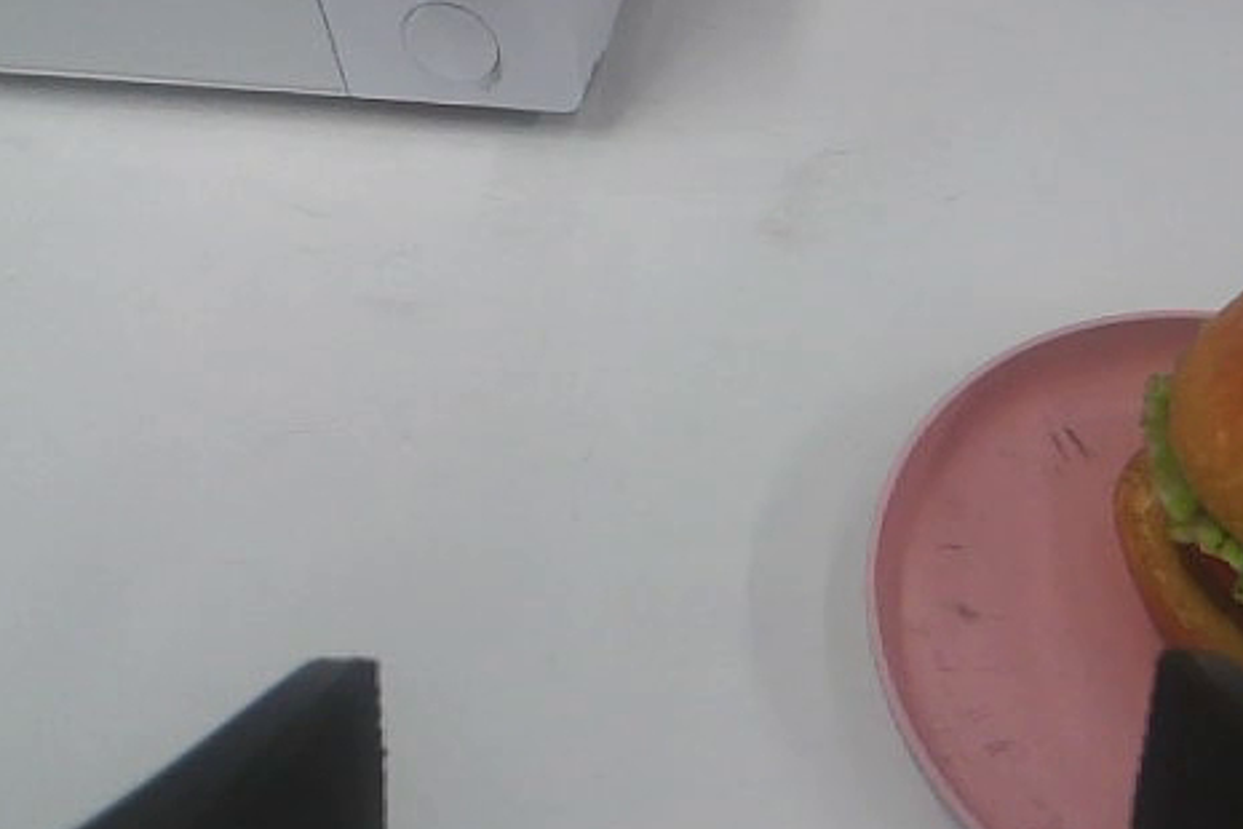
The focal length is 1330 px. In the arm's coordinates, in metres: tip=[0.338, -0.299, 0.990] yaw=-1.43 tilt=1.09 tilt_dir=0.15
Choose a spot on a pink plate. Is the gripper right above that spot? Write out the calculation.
Pink plate: at (1011, 632)
Spot straight below the gripper: below the image
Error right in the image ≈ 0.073 m
Error up in the image ≈ 0.146 m
Image right, in the arm's axes = (cos(yaw), sin(yaw)) = (cos(-1.43), sin(-1.43)) = (0.140, -0.990)
Image up, in the arm's axes = (-sin(yaw), cos(yaw)) = (0.990, 0.140)
Move = error right × image right + error up × image up = 0.073 × (0.140, -0.990) + 0.146 × (0.990, 0.140) = (0.155, -0.052) m
Goal = tip + move = (0.338, -0.299) + (0.155, -0.052) = (0.493, -0.351) m
Distance to move = √(0.155² + (-0.052)²) = 0.163 m
Lined up (within 0.02 m)? 0.163 ≥ 0.02, so no
